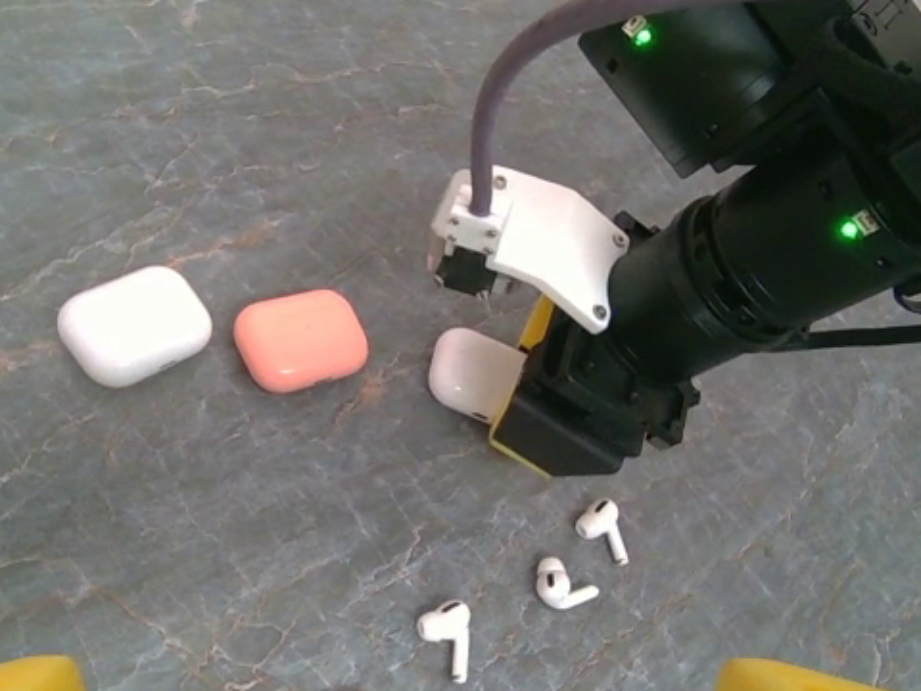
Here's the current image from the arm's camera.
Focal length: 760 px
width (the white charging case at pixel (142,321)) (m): 0.057
